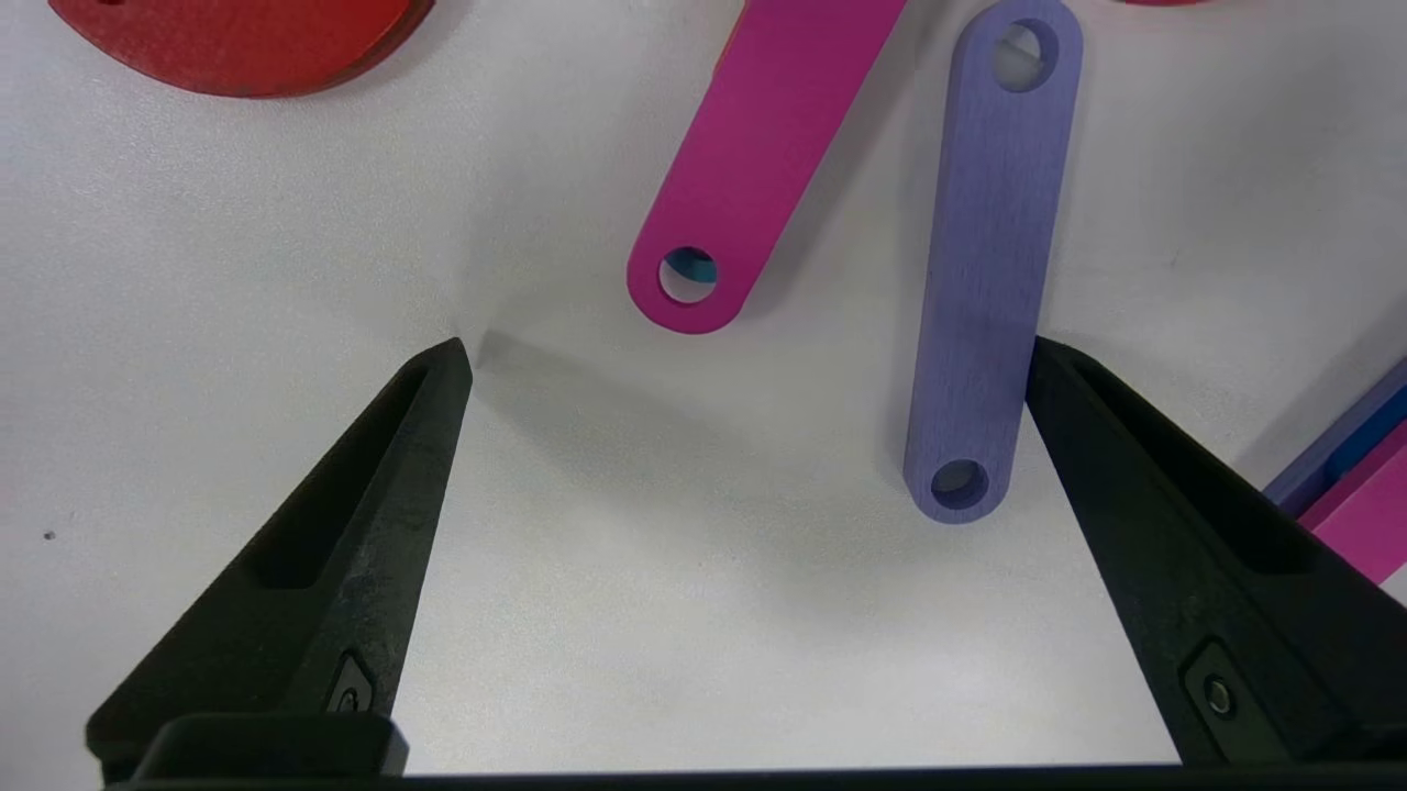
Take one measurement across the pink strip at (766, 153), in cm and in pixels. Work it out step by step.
Actual span: about 2.0 cm
Edges: (694, 115), (811, 178)
Span in the image = sqrt((811 - 694)^2 + (178 - 115)^2) = 133 px
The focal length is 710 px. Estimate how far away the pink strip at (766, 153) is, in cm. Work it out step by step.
Depth = focal length * actual span / span in the image = 710 * 2.0 / 133 = 10.7 cm
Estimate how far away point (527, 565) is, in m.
0.143
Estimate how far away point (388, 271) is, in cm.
12.3
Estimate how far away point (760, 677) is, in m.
0.152
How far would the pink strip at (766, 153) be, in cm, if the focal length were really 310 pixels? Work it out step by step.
Depth = focal length * actual span / span in the image = 310 * 2.0 / 133 = 4.7 cm
